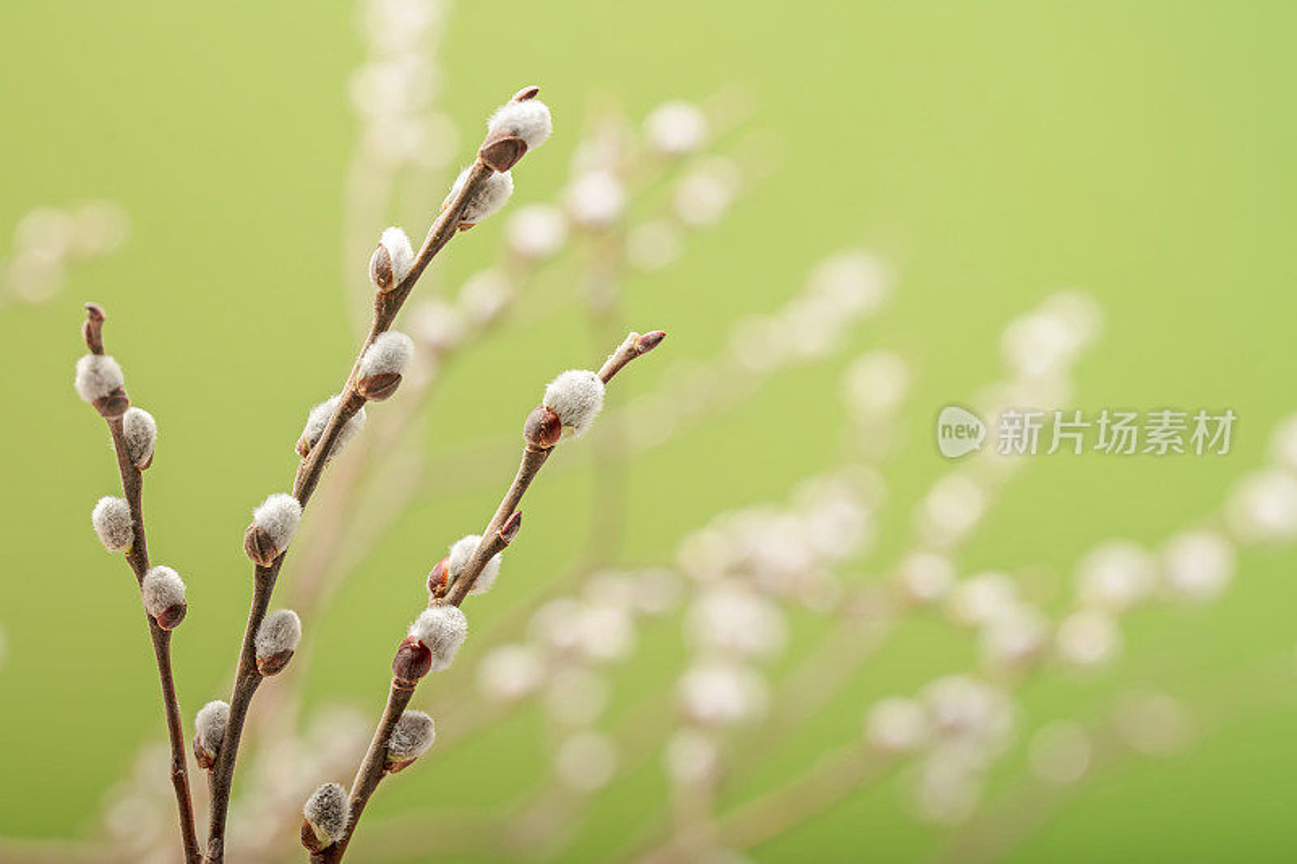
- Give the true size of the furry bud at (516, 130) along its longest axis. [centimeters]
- around 2.0 centimeters
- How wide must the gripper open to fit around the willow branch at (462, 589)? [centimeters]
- around 0.4 centimeters
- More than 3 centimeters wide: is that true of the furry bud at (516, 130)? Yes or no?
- no
